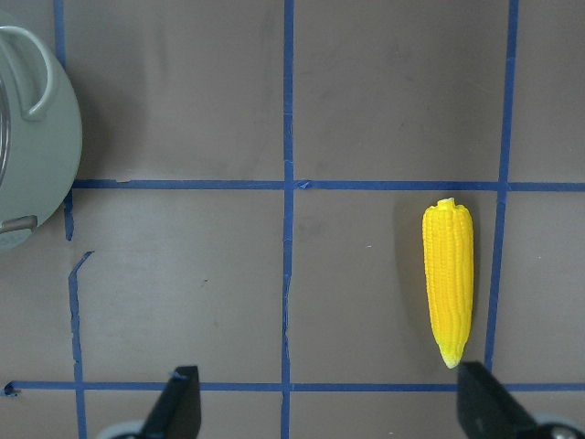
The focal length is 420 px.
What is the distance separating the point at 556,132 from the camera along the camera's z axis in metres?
0.46

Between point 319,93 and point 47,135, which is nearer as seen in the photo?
point 47,135

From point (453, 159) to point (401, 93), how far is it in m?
0.09

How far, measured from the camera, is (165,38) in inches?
17.41

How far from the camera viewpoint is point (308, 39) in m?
0.44

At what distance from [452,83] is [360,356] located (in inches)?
12.51

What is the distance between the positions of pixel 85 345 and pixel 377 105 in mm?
424

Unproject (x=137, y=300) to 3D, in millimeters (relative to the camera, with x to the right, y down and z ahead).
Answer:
(-177, 90, 480)

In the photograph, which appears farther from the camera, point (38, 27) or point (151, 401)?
point (151, 401)

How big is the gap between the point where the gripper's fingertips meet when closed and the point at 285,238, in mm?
314

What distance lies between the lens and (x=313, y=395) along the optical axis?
1.629 feet

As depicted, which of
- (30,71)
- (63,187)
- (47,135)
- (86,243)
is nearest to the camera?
(30,71)

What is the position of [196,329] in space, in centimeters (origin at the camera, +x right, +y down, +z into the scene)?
(-11.2, 12.4, 48.5)

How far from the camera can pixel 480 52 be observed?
44.4 cm

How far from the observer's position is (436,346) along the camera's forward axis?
489 mm

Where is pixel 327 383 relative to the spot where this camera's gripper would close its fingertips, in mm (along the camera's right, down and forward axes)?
(27, 132, 334)

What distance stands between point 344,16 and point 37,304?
1.515ft

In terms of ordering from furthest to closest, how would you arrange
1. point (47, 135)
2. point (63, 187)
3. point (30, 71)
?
point (63, 187) > point (47, 135) > point (30, 71)

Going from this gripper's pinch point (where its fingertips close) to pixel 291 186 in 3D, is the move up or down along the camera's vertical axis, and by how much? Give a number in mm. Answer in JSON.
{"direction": "up", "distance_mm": 96}

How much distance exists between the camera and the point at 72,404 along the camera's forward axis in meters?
0.50

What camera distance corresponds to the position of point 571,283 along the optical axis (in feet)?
1.57

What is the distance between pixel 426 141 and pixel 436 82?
0.06 metres

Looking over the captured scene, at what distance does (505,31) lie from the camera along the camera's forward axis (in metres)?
0.44

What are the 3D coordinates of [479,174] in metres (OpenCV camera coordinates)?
(0.202, -0.051, 0.462)

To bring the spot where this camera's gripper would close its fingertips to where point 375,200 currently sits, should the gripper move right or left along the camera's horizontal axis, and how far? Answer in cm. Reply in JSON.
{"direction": "right", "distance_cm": 7.7}

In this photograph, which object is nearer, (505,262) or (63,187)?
(63,187)

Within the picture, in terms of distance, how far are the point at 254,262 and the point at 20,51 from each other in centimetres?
29.1
